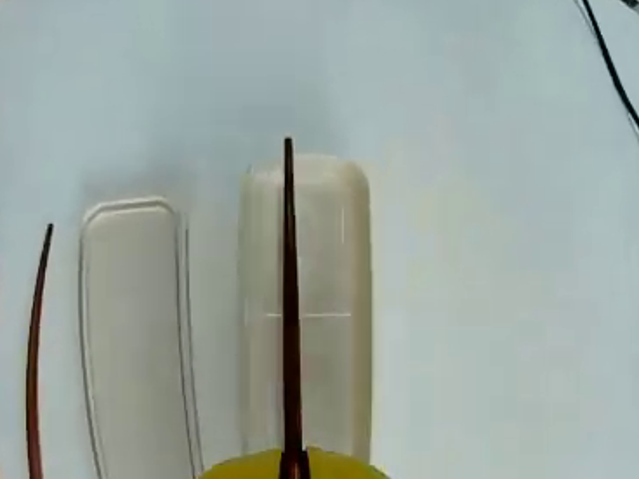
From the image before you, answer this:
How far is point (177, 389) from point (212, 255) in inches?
2.46

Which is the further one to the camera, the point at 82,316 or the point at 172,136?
the point at 172,136

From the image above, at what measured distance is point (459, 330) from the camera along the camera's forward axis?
6.61 inches

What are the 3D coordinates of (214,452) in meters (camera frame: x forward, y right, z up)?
(0.139, -0.046, -0.094)

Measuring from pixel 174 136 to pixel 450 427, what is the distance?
0.659 feet

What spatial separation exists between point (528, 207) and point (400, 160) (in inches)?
3.27

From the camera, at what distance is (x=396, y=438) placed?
0.499ft

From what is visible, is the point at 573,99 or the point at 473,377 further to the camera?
the point at 573,99

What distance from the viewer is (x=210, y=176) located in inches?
6.62

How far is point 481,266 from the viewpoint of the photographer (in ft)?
0.58

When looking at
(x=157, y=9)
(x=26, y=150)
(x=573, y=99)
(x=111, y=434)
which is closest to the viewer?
(x=111, y=434)

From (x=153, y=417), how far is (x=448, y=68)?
9.96 inches

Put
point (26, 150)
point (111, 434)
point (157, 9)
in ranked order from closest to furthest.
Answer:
point (111, 434), point (26, 150), point (157, 9)

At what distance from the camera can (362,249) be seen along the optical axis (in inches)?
6.56

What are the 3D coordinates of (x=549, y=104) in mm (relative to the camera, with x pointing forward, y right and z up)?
(213, 165, 101)

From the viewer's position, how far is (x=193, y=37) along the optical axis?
186 millimetres

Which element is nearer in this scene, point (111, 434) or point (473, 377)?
point (111, 434)

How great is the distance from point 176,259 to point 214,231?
0.071 feet

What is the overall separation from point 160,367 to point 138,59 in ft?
0.56

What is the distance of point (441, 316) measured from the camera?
0.17 meters

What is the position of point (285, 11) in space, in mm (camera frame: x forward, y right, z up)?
(199, -17, 145)

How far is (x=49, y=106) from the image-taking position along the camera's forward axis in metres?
0.17

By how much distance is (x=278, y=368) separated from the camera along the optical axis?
0.15m
